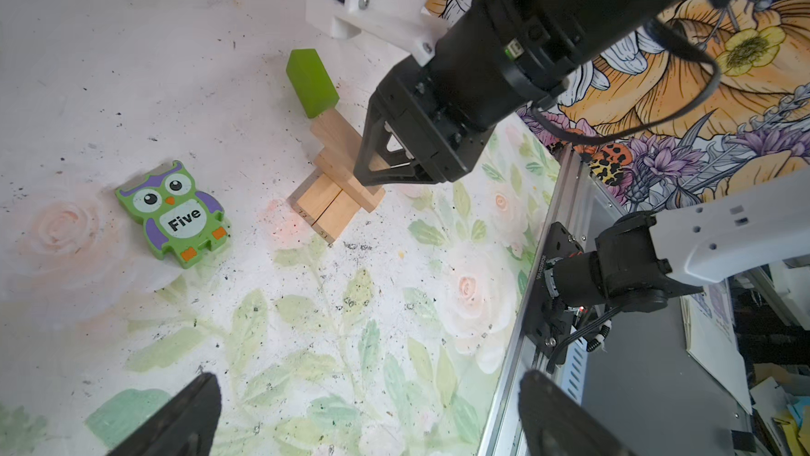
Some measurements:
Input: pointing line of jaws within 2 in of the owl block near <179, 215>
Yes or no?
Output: No
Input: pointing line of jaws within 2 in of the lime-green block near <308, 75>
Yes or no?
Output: No
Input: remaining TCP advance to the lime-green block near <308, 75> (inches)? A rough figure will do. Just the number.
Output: 11
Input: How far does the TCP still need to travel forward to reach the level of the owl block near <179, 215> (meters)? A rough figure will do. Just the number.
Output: 0.15
